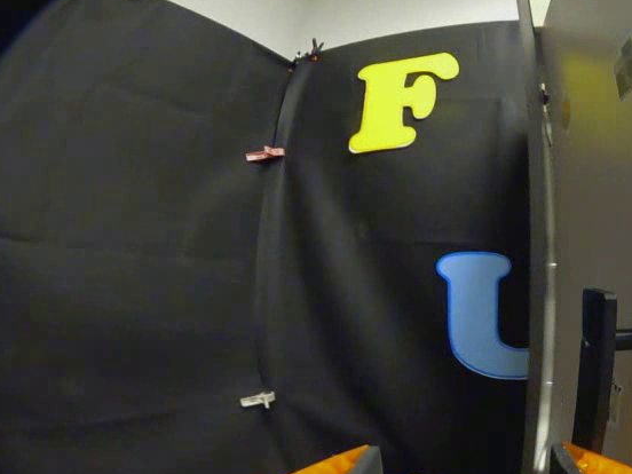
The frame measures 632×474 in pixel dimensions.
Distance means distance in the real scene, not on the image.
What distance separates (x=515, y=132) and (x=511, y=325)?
455 millimetres

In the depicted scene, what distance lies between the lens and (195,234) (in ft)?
2.714

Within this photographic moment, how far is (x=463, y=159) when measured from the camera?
0.699 meters

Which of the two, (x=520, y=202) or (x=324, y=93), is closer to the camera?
(x=520, y=202)

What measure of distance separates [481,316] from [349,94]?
2.295 feet

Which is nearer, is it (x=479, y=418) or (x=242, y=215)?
(x=479, y=418)

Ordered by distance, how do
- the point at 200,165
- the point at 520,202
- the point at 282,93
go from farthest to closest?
the point at 282,93
the point at 200,165
the point at 520,202

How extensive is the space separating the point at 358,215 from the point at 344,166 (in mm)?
147

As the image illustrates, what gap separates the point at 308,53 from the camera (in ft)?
3.372

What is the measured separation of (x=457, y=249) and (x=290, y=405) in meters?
0.642

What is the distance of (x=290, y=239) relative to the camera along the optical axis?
94.0 centimetres

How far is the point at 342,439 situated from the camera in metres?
0.822

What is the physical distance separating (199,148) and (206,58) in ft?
0.943

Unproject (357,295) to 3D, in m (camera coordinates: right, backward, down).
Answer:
(0.092, -0.812, 0.149)

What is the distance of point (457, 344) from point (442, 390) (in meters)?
0.129

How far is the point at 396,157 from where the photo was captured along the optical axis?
0.790 meters

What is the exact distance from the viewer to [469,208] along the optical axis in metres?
0.680

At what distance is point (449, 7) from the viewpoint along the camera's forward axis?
79.6 centimetres

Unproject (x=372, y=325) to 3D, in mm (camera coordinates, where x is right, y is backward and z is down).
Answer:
(120, -785, 222)

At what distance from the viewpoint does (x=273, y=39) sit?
41.91 inches

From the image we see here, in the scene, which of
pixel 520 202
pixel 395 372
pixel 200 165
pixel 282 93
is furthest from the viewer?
pixel 282 93

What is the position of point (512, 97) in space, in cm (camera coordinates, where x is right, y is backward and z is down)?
(38.2, -65.3, -35.6)
